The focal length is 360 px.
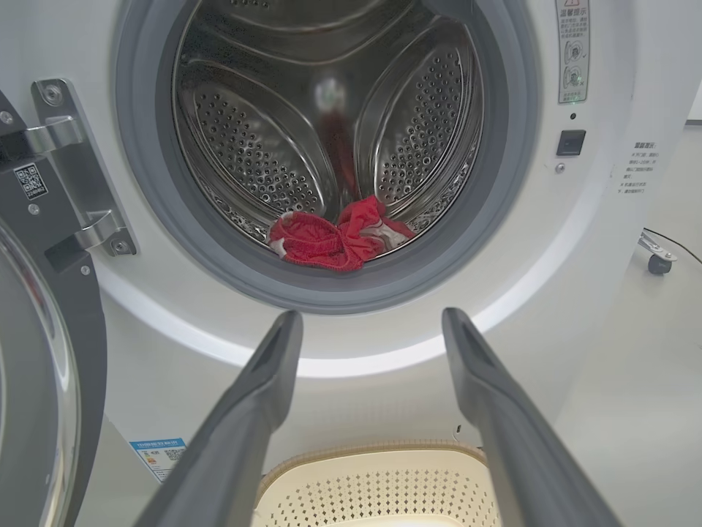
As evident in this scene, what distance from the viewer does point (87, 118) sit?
24.0 centimetres

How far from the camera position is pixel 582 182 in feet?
0.96

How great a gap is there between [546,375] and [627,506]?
0.23 metres

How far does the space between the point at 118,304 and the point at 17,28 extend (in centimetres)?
20.4

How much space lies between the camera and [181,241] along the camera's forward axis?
295 millimetres

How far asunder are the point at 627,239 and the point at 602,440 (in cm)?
38.1

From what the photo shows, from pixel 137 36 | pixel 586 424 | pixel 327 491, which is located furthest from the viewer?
pixel 586 424

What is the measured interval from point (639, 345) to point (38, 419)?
2.924 feet

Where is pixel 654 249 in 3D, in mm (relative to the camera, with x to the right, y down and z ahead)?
(792, -34, 866)

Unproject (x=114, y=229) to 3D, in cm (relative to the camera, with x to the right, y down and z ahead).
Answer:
(-18.5, -2.6, 28.0)

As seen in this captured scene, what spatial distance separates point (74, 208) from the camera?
0.850ft

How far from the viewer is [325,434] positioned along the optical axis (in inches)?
17.14

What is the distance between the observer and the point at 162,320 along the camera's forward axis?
32.7 centimetres

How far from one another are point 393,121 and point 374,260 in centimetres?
26.2

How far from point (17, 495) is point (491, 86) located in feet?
1.28

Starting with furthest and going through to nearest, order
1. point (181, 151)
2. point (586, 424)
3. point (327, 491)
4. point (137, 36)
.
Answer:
1. point (586, 424)
2. point (327, 491)
3. point (181, 151)
4. point (137, 36)

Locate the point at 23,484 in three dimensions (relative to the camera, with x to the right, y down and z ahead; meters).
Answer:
(-0.176, 0.119, 0.187)

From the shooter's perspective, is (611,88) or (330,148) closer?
(611,88)

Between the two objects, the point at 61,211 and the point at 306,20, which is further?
the point at 306,20

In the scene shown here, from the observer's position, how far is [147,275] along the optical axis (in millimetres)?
311

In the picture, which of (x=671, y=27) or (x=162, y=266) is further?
(x=162, y=266)

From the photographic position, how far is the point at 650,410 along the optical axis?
55.3 cm

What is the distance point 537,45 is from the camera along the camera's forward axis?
0.767 ft
